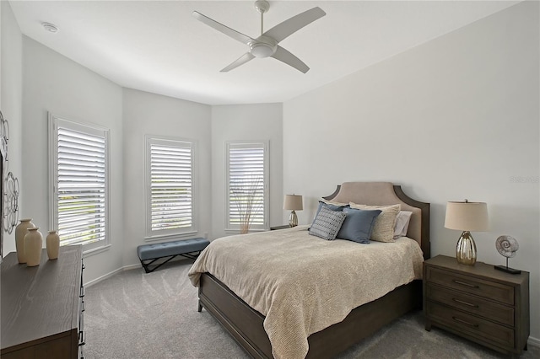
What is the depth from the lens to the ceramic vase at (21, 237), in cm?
186.1
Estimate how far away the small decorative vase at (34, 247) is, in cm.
180.8
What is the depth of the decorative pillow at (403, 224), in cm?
299.2
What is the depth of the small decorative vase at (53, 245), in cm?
204.7
